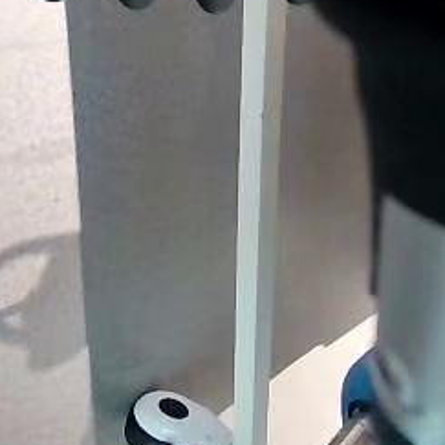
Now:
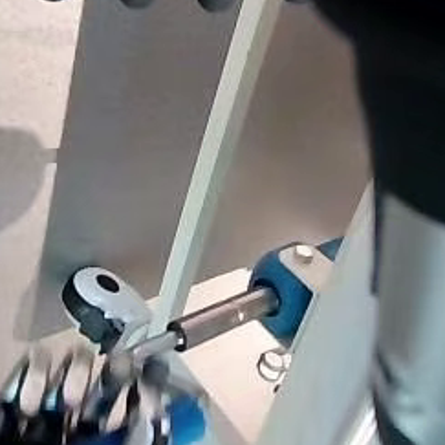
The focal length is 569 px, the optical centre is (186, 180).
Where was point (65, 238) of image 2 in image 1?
[113, 366]
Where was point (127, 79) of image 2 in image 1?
[139, 176]
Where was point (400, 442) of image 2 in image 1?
on the gripper
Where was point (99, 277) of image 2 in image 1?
[162, 402]
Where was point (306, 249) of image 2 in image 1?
hidden
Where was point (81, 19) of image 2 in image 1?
[75, 125]
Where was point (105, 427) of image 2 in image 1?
out of view
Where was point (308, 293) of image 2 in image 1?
hidden
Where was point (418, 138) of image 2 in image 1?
on the gripper
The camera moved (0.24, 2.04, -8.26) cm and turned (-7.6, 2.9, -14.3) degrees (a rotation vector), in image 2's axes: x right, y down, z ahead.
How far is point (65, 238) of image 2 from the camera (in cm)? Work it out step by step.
In image 1: (113, 366)
Lens distortion: small
With the camera's turn undone = (113, 366) rotated by (7.6, -2.9, 14.3) degrees = (53, 261)
Shift in y = 261 - 238 = 23 px
Pixels from centre = 261 - 180 = 81 px
Depth = (focal length · move down - pixels from centre · move ahead) / shift = (569 · 2.04 - 81 · (-8.26)) / 23 = (1160.76 - (-669.06)) / 23 = 1829.82 / 23 = 79.6 cm
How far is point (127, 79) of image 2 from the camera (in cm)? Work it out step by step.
In image 1: (139, 176)
Lens distortion: small
With the camera's turn undone = (139, 176) rotated by (7.6, -2.9, 14.3) degrees = (121, 85)
Shift in x = 121 - 127 = -6 px, too small to triangulate
Depth ≈ 73.2 cm
